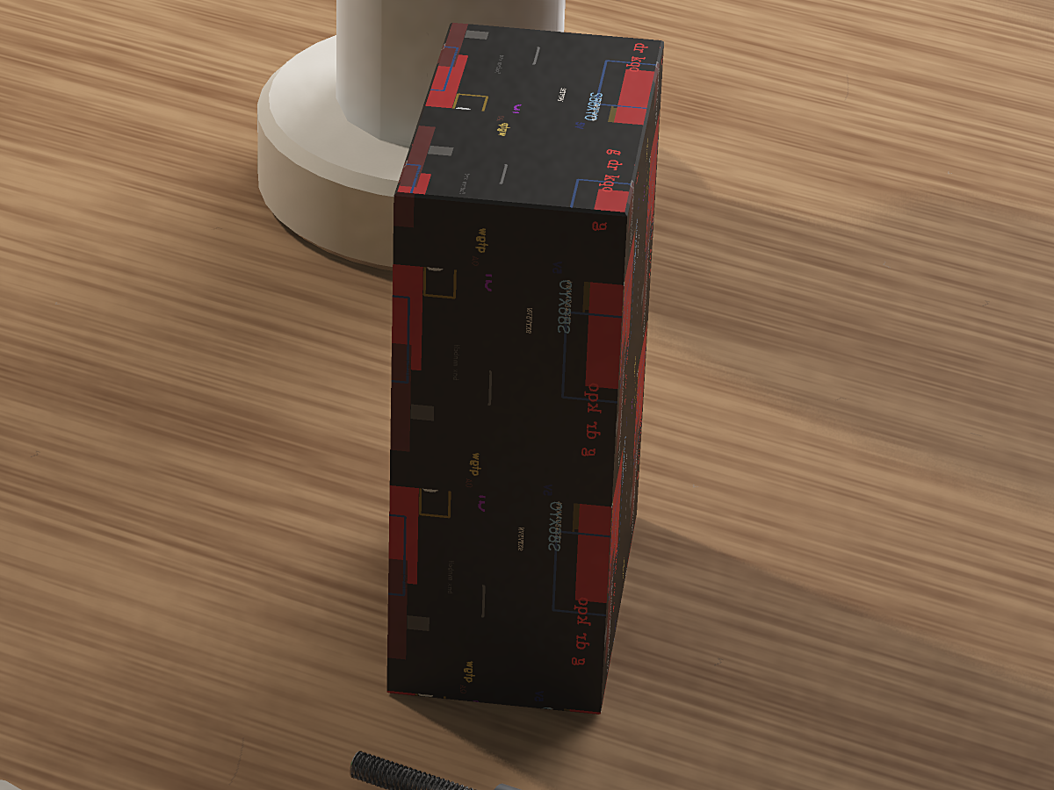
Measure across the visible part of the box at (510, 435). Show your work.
True size ≈ 19.0 cm
Endpoints: (495, 703), (534, 30)
Size in pixels = √((534 - 495)² + (703 - 30)²) = 674 px
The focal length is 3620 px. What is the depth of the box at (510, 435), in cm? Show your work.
Depth = focal length × true size / size in pixels = 3620 × 19.0 / 674 = 102.0 cm
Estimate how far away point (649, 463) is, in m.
1.13
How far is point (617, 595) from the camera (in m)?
1.05
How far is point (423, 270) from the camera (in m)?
0.95
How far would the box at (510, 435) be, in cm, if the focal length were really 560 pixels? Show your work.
Depth = focal length × true size / size in pixels = 560 × 19.0 / 674 = 15.8 cm
